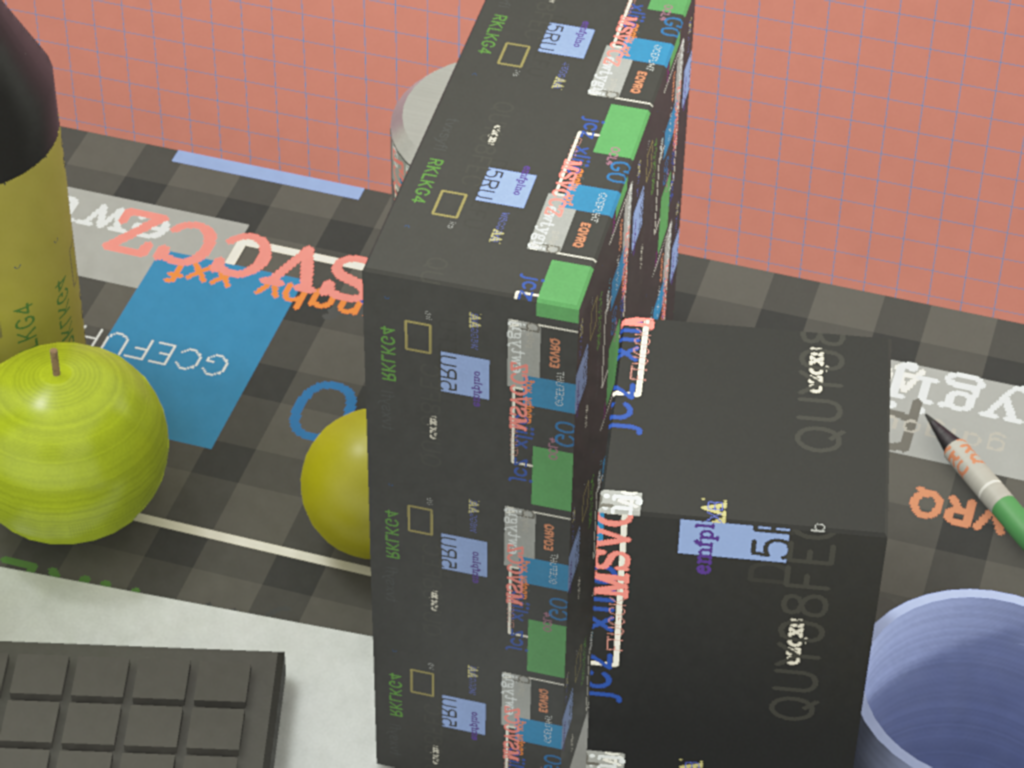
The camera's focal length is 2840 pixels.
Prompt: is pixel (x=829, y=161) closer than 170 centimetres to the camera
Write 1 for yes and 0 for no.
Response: 1

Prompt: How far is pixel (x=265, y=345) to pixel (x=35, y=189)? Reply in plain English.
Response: I'd say 13.6 centimetres.

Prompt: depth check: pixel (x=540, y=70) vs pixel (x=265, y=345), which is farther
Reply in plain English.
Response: Pixel (x=265, y=345), I'd say.

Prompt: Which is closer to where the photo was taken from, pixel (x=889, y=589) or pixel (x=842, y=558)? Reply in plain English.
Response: That would be pixel (x=842, y=558).

